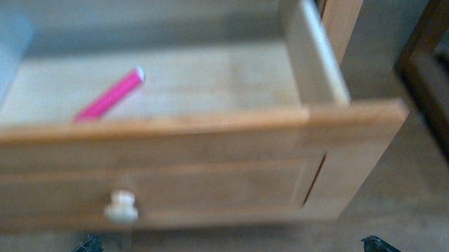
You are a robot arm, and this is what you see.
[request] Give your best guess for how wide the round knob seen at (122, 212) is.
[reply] roughly 23 millimeters
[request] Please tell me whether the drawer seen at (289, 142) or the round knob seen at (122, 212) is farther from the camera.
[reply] The farther one is the round knob.
